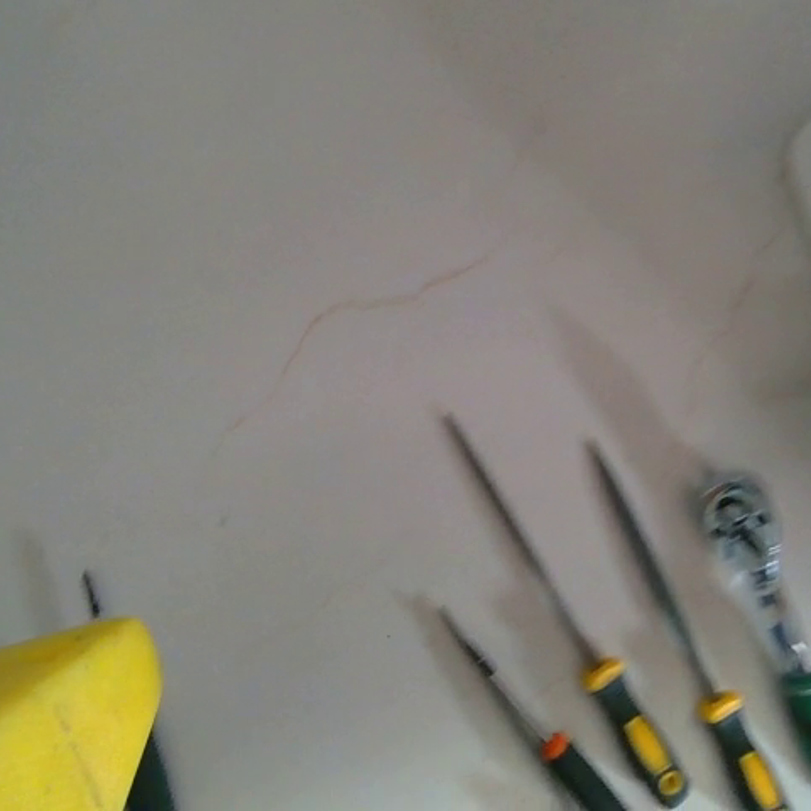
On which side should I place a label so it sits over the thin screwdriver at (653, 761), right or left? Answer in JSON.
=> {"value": "right"}
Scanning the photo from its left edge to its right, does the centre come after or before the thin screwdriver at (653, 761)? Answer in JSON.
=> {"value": "before"}
